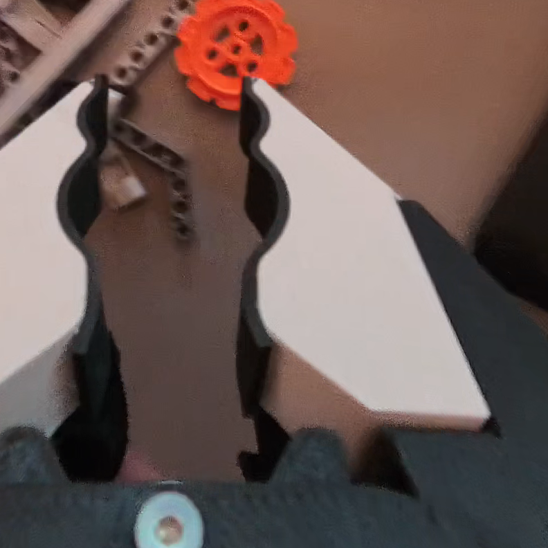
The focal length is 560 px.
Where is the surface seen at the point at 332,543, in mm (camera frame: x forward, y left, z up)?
(57, -4, -22)

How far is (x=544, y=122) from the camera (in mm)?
191

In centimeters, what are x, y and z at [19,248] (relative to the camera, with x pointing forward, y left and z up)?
(7.9, 3.8, 0.4)

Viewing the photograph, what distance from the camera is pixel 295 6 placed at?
181mm

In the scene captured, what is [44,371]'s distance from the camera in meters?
0.07

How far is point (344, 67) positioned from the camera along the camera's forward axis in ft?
0.62

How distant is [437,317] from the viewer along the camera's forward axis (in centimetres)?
8.1

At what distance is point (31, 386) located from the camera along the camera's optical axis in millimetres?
68

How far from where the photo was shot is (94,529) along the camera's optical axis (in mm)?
54

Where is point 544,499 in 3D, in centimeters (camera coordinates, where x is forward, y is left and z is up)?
(6.7, -2.5, -2.0)

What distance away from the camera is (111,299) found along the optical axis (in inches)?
8.33

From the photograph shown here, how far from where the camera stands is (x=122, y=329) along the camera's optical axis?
0.21 meters
